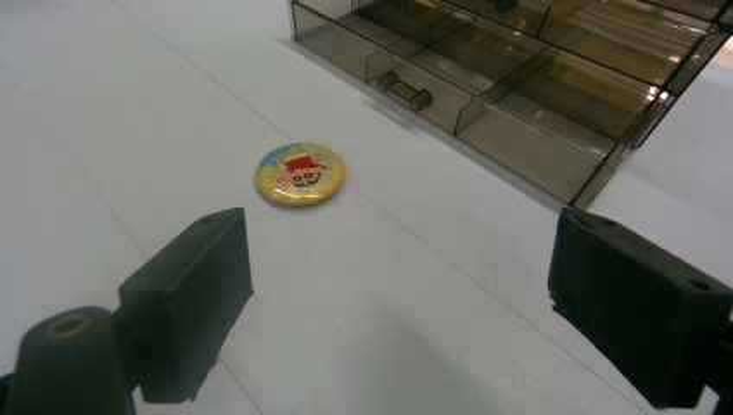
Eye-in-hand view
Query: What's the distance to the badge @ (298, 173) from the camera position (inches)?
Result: roughly 7.3 inches
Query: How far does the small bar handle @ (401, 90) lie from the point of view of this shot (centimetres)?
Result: roughly 21.9 centimetres
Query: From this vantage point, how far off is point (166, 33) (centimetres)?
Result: roughly 27.6 centimetres
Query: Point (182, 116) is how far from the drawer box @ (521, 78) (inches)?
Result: roughly 8.3 inches
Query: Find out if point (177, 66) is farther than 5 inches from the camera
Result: yes
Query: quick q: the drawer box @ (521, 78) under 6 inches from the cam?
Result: no
